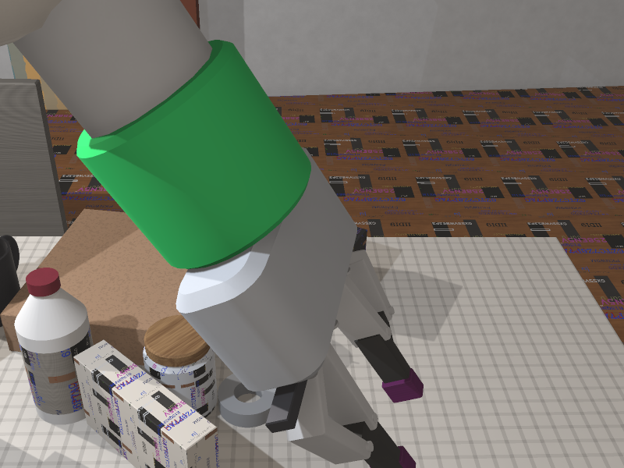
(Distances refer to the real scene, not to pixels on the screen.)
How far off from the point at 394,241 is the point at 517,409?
350 millimetres

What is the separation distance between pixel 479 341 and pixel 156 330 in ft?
1.301

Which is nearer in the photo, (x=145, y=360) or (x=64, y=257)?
(x=145, y=360)

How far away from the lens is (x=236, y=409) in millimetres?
728

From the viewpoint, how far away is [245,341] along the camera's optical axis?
10.22 inches

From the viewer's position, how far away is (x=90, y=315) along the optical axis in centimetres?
79.2

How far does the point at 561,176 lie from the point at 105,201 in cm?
167.4

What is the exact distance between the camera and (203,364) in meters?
0.697

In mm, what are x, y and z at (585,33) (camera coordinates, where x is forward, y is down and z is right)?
(3317, -957, 1303)

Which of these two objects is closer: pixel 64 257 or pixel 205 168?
pixel 205 168

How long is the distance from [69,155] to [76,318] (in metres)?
2.137

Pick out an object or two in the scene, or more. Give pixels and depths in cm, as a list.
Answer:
- box [142, 413]: 62.0 cm

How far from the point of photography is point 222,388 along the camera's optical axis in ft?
2.471

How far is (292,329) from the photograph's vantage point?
0.260 metres

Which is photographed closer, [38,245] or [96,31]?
[96,31]

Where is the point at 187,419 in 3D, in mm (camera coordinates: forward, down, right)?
(615, 164, -110)

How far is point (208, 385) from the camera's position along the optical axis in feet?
2.353

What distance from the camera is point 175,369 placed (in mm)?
685
